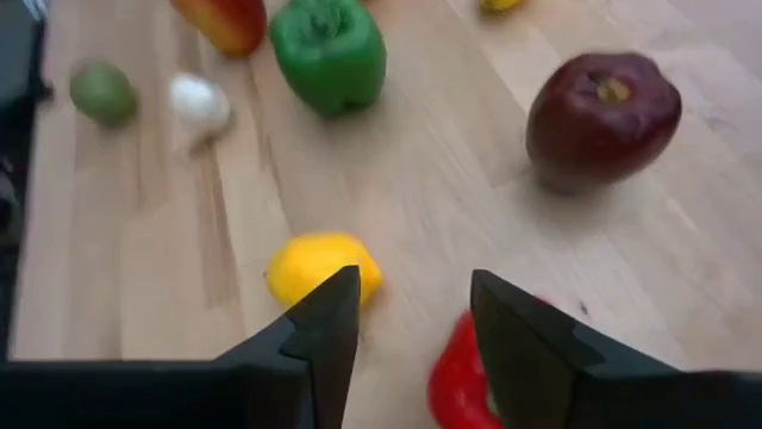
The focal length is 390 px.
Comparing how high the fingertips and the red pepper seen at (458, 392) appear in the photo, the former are higher.
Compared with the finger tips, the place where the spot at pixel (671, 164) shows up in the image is higher.
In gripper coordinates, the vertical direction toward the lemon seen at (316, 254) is down.
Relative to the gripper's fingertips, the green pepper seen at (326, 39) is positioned 1.9 inches to the left, 3.0 inches up and 6.9 inches forward.
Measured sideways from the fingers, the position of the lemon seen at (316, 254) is 1.9 inches to the left.
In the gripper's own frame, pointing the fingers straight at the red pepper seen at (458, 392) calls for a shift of 0.7 inches to the right and 2.4 inches down.
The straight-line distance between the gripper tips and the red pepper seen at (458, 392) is 2.6 inches.
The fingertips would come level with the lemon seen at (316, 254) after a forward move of 3.9 inches.
